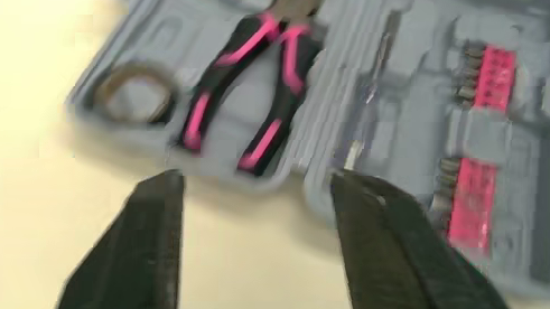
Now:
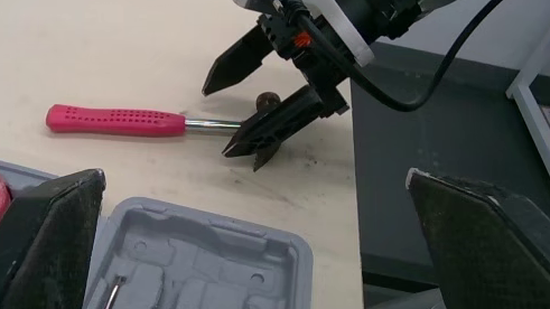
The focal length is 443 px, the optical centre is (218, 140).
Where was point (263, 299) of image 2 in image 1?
[529, 41]
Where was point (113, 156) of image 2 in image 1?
out of view
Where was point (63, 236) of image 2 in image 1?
on the gripper
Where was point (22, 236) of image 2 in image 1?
on the gripper
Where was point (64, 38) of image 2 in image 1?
out of view
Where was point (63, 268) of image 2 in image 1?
on the gripper
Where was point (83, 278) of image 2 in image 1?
on the gripper
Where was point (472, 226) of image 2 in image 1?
on the gripper
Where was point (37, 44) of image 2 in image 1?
out of view
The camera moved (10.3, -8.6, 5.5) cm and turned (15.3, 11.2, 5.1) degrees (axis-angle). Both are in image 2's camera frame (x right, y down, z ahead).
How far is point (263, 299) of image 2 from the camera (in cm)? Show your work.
In image 1: (529, 41)
Lens distortion: too large to triangulate
Depth ≈ 24.1 cm
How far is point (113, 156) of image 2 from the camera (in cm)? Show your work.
In image 1: out of view, so can't triangulate
Depth ≈ 31.7 cm
